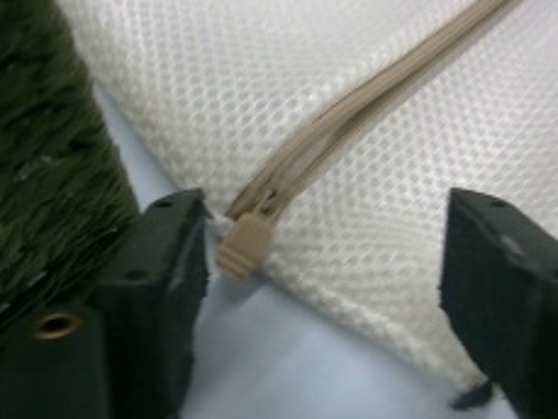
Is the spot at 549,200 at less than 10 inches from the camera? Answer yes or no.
yes
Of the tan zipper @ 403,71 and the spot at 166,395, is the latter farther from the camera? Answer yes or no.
no
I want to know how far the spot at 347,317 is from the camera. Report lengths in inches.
5.4 inches
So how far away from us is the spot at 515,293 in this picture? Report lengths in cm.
7.7 centimeters
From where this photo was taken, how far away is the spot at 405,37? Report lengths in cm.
17.0 centimeters
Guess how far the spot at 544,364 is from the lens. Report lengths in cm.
7.3 centimeters
